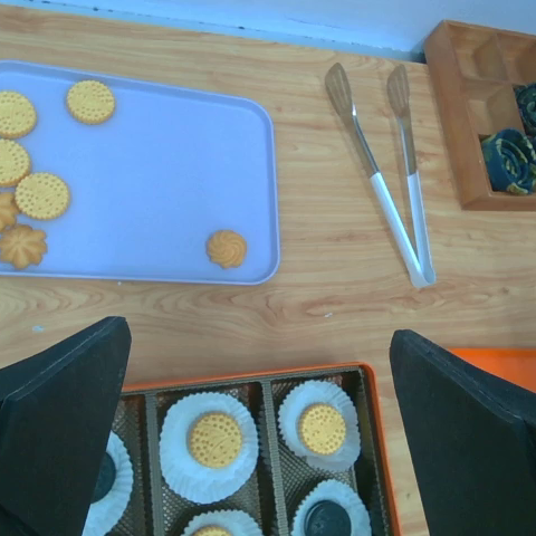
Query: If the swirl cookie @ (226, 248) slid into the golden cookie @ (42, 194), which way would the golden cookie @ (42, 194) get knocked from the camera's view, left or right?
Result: Left
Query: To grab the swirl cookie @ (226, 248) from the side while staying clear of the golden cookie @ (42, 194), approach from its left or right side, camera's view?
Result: Right
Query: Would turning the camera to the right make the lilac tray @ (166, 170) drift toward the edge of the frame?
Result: Yes
